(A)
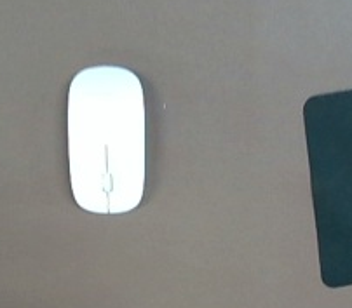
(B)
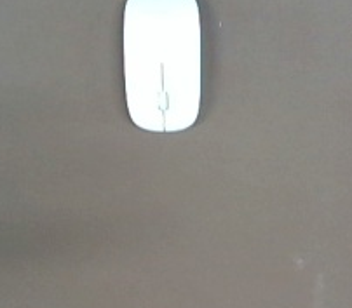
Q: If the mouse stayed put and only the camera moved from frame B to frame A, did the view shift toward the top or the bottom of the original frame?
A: the top
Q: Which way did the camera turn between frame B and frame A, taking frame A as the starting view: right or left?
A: left
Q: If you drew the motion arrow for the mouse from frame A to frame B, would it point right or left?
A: right
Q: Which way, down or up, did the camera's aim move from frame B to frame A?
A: up
